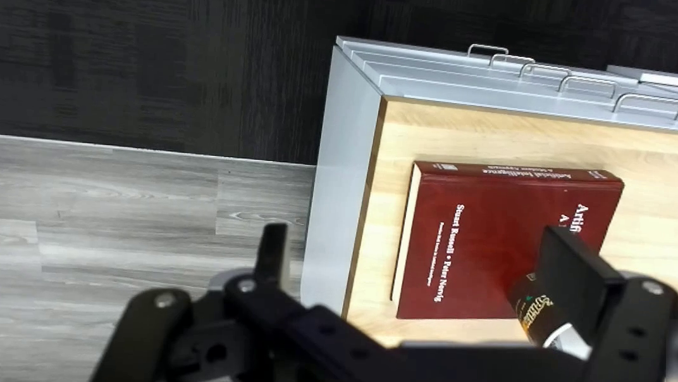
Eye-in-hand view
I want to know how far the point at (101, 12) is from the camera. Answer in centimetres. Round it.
About 119 centimetres
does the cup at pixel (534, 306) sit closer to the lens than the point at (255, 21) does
Yes
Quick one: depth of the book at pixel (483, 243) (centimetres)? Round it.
About 55 centimetres
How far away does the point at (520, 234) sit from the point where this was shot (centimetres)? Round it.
About 55 centimetres
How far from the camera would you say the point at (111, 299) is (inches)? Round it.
About 62 inches
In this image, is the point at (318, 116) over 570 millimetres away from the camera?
Yes
